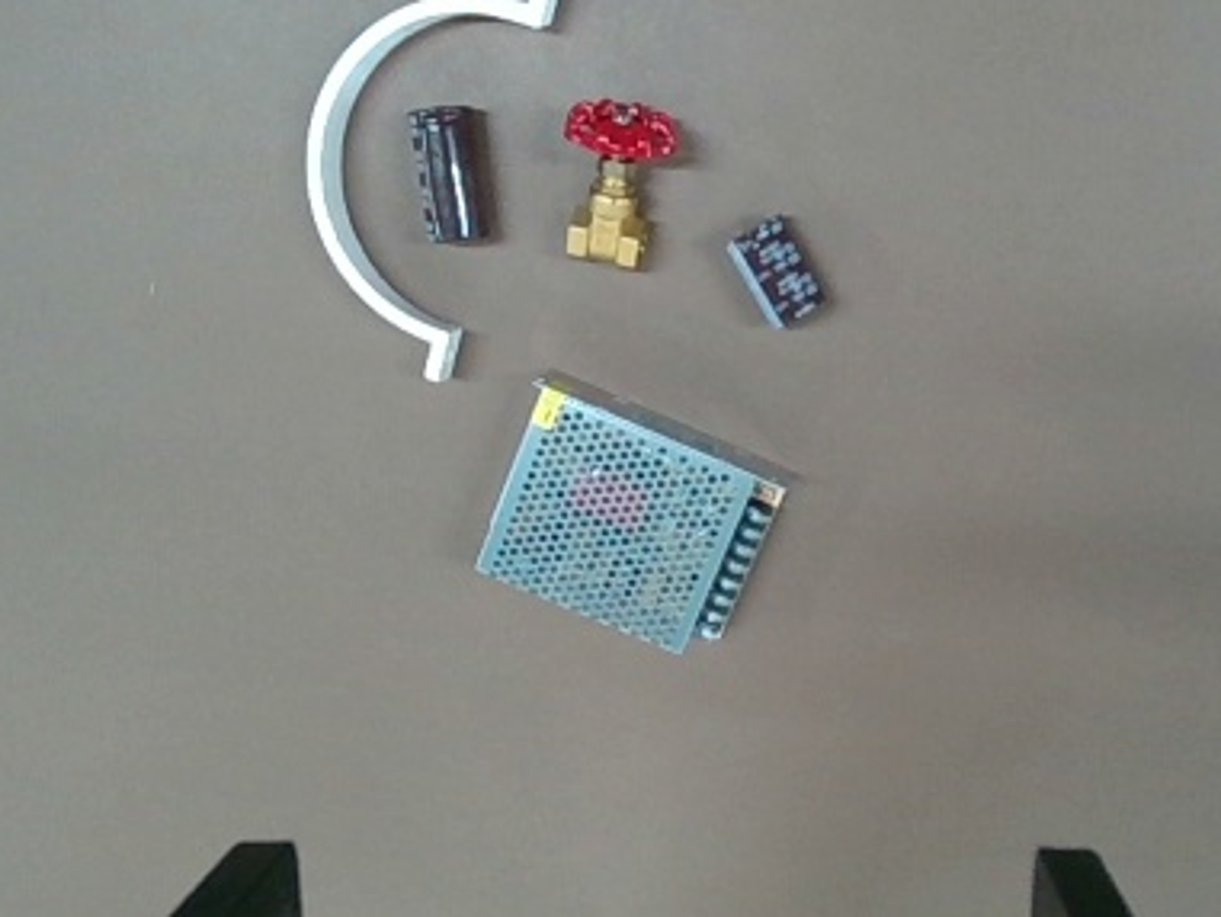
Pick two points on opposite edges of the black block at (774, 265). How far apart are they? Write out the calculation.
Real size ≈ 4.7 cm
Opposite edges: (753, 229), (804, 318)
Size in pixels = √((804 − 753)² + (318 − 229)²) = 103 px
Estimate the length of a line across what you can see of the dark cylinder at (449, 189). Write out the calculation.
Real size ≈ 6.1 cm
Opposite edges: (444, 106), (452, 240)
Size in pixels = √((452 − 444)² + (240 − 106)²) = 134 px
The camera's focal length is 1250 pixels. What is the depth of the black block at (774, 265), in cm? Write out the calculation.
Depth = focal length × real size ÷ size in pixels = 1250 × 4.7 ÷ 103 = 57.0 cm
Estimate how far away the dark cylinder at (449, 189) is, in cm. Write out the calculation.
Depth = focal length × real size ÷ size in pixels = 1250 × 6.1 ÷ 134 = 56.9 cm
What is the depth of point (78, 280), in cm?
62.6
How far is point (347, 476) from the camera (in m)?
0.64
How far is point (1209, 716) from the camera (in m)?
0.63
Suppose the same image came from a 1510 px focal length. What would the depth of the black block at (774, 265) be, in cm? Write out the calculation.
Depth = focal length × real size ÷ size in pixels = 1510 × 4.7 ÷ 103 = 68.9 cm
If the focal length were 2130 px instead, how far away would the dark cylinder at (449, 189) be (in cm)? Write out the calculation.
Depth = focal length × real size ÷ size in pixels = 2130 × 6.1 ÷ 134 = 97.0 cm
